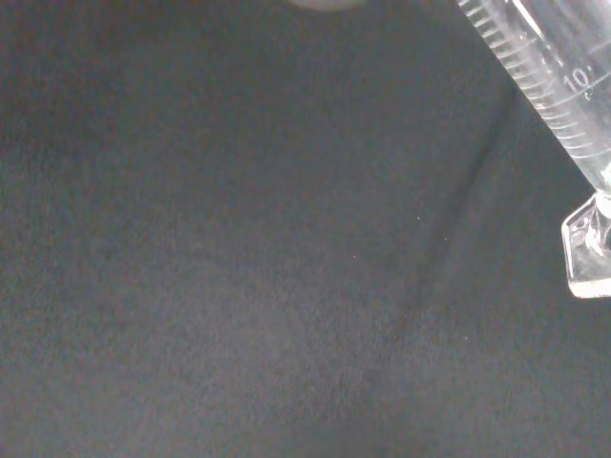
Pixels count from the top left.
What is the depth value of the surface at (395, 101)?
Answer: From the viewpoint of this photo, the surface at (395, 101) is 11.9 inches away.
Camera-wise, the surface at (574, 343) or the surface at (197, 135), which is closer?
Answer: The nearer to the camera, of the surface at (574, 343) and the surface at (197, 135), is the surface at (197, 135).
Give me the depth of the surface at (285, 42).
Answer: The depth of the surface at (285, 42) is 11.4 inches.
